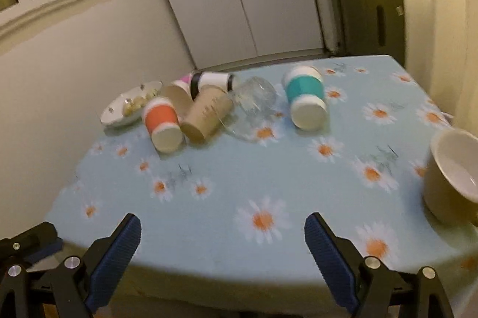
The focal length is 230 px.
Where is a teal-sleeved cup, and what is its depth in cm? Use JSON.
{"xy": [302, 82], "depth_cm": 32.0}
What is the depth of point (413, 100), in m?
0.29
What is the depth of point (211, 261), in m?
0.23
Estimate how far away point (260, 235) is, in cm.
23.7
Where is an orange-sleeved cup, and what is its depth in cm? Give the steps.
Pixel: (161, 120)
Edge pixels: (148, 131), (177, 119)
Size in pixels = √((177 - 148)² + (131 - 119)²) = 31 px
Actual size ≈ 5.7 cm
Distance = focal length · actual size / size in pixels = 230 · 5.7 / 31 = 42.3 cm
